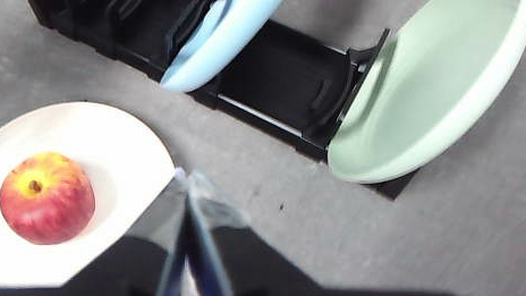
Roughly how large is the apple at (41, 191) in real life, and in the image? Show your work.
True size ≈ 7.2 cm
Opposite edges: (22, 162), (72, 237)
Apparent size = √((72 − 22)² + (237 − 162)²) = 90 px
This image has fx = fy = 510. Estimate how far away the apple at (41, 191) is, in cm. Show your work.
Distance = focal length × true size ÷ apparent size = 510 × 7.2 ÷ 90 = 40.8 cm
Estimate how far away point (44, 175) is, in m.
0.401
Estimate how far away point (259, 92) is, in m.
0.498
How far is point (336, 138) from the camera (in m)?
0.446
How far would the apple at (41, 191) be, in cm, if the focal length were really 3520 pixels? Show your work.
Distance = focal length × true size ÷ apparent size = 3520 × 7.2 ÷ 90 = 281.6 cm
